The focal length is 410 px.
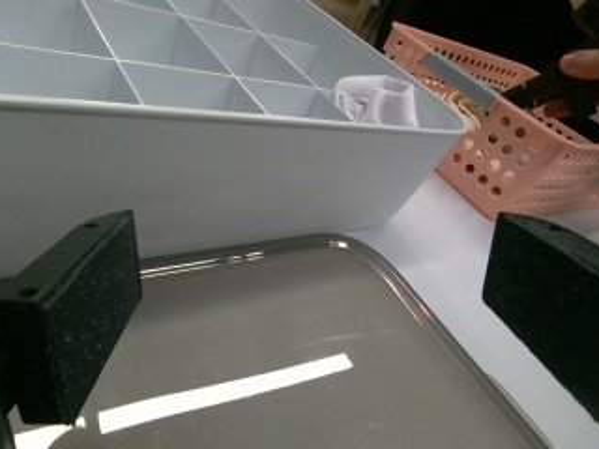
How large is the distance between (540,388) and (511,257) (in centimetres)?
16.5

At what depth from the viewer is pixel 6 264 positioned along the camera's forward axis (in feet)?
0.419

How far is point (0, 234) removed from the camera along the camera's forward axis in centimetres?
11.9

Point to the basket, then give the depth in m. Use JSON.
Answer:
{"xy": [528, 158], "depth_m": 0.321}

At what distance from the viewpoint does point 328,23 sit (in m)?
0.324

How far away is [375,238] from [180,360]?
0.153 metres

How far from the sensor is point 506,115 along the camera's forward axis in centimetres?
32.5

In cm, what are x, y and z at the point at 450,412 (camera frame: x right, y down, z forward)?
(6.4, 8.0, 17.7)

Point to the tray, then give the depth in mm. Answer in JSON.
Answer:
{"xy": [296, 328], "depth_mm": 176}

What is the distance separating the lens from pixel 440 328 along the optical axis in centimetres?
20.9

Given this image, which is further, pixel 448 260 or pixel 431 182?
pixel 431 182

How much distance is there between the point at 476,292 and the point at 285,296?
0.459ft

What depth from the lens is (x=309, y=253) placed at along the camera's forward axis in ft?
0.705

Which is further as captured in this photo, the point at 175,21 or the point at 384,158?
the point at 175,21

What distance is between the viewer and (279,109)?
0.811 feet

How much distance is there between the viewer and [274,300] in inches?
7.19

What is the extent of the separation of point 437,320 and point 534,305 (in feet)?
0.425

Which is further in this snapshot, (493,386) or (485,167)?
(485,167)

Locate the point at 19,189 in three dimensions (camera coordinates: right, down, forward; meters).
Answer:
(-0.080, -0.010, 0.111)

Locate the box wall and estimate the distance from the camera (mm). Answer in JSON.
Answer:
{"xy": [154, 178], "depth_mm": 134}
